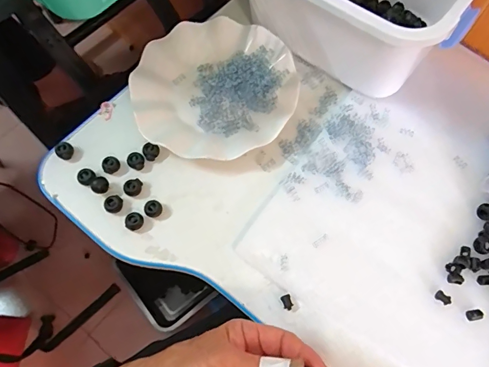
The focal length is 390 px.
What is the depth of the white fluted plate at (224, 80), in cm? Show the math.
Edges: (128, 88), (299, 88)
Real size ≈ 19.8 cm
Size in pixels = 299 − 128 = 171 px
Distance = focal length × real size ÷ size in pixels = 390 × 19.8 ÷ 171 = 45.2 cm
